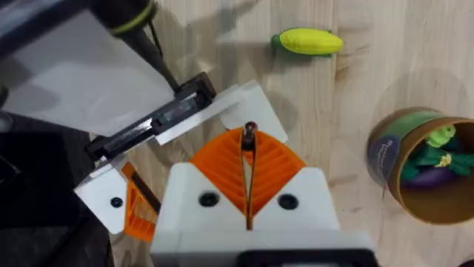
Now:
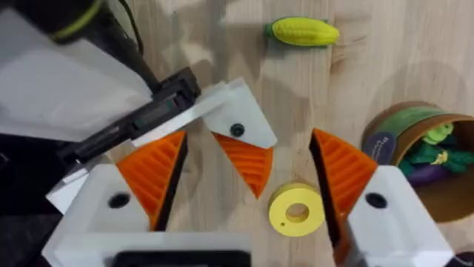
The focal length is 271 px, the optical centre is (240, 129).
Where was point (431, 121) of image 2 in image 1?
[433, 123]
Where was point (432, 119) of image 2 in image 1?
[433, 121]
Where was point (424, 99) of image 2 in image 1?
[426, 105]
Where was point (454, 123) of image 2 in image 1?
[456, 126]
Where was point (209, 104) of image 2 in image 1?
[225, 102]
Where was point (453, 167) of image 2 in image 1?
[457, 169]
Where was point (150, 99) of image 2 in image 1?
[173, 98]
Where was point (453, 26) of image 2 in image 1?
[451, 35]
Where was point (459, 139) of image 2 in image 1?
[462, 142]
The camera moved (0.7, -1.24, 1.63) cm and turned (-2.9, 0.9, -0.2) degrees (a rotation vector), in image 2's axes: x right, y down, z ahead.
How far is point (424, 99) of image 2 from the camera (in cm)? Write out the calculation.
Same point in image 1: (426, 105)
Lens distortion: small
Without the rotation = (426, 105) rotated by (2.9, -0.9, 0.2) degrees = (421, 92)
Shift in y = 92 − 99 = -7 px, too small to triangulate
Depth ≈ 38.1 cm
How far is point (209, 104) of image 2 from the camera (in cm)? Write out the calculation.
Same point in image 1: (225, 102)
Lens distortion: small
Without the rotation = (225, 102) rotated by (2.9, -0.9, 0.2) degrees = (221, 88)
Shift in y = 88 − 104 = -16 px
Pixels from centre = 88 − 129 = -41 px
Depth = (focal length × move down − pixels from centre × move ahead) / shift = (271 × (-1.24) − (-41) × 1.63) / (-16) = (-336.04 − (-66.83)) / (-16) = -269.21 / (-16) = 16.8 cm
